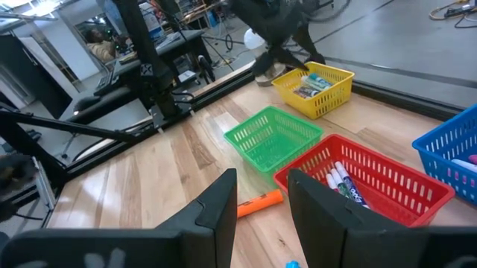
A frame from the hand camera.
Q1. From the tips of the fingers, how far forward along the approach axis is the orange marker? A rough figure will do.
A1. Roughly 20 centimetres.

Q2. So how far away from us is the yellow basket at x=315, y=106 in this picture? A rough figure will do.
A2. Roughly 46 centimetres.

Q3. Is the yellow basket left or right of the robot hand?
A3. Right.

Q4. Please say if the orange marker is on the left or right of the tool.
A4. Right.

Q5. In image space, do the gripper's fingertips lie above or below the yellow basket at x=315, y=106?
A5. Below.

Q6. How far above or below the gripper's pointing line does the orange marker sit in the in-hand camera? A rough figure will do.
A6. Down 15 centimetres.

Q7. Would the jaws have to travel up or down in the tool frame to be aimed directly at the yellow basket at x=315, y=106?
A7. Down.

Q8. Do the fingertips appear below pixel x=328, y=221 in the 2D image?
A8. No.

